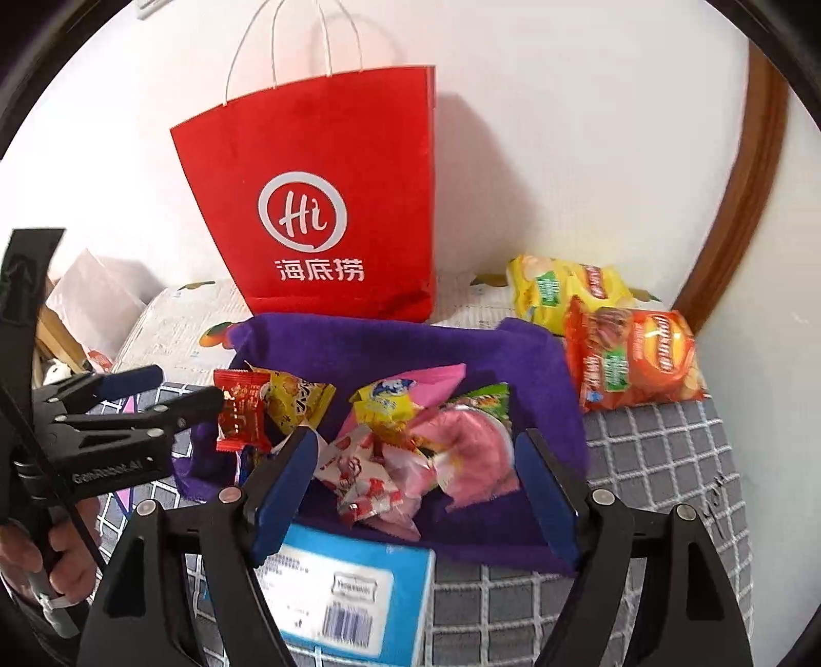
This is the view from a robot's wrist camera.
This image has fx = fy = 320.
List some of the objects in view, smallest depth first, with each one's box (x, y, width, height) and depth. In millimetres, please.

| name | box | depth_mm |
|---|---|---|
| blue and white box | [257, 524, 177, 143] | 146 |
| pink snack packet | [411, 405, 108, 106] | 185 |
| yellow snack packet | [350, 379, 73, 71] | 224 |
| red paper bag | [171, 67, 264, 254] | 229 |
| green snack packet | [448, 383, 64, 49] | 241 |
| yellow snack packet | [248, 364, 88, 72] | 257 |
| red chip bag | [565, 298, 140, 113] | 269 |
| purple fabric basket | [175, 313, 412, 261] | 324 |
| yellow chip bag | [508, 255, 127, 81] | 326 |

